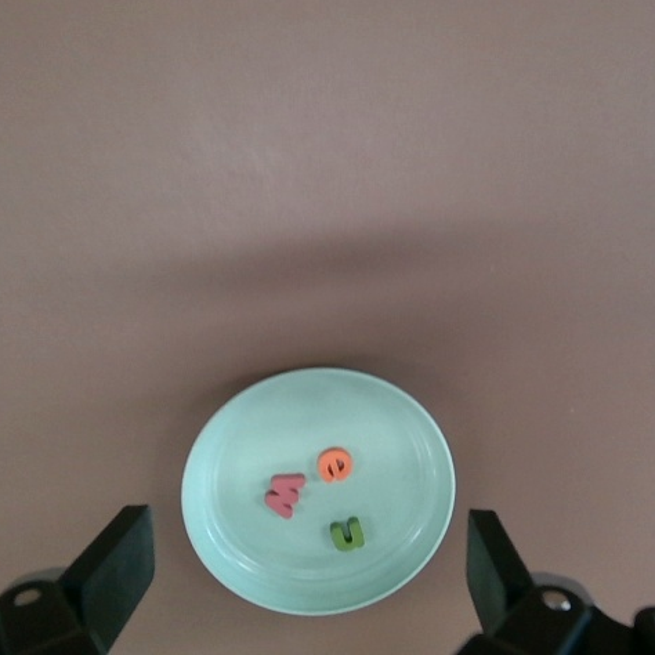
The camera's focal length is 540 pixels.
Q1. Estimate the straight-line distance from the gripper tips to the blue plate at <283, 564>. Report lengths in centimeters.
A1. 28.5 cm

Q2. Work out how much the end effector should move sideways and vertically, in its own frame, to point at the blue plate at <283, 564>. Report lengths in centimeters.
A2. 3.9 cm left / 15.5 cm down

